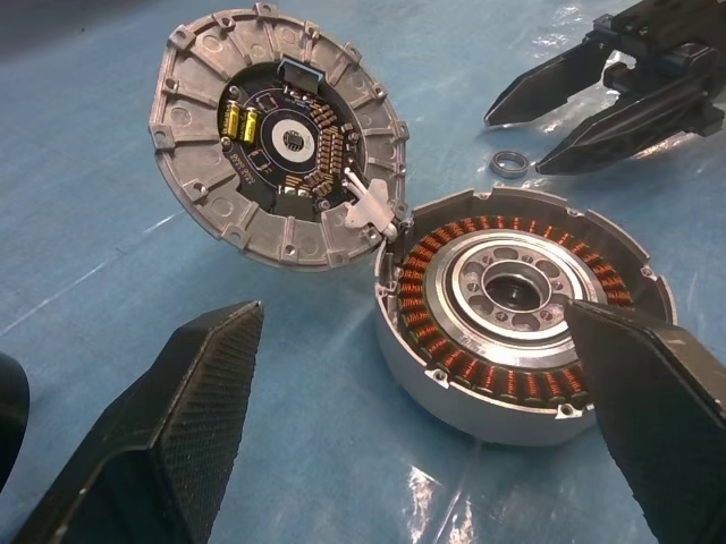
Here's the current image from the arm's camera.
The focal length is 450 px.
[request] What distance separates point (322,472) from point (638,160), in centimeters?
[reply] about 24 centimeters
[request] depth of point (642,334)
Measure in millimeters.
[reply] about 75 millimeters
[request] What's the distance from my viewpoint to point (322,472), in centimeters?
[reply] about 14 centimeters
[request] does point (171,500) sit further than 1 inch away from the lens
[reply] yep
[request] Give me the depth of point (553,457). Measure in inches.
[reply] about 6 inches
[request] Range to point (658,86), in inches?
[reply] about 8 inches
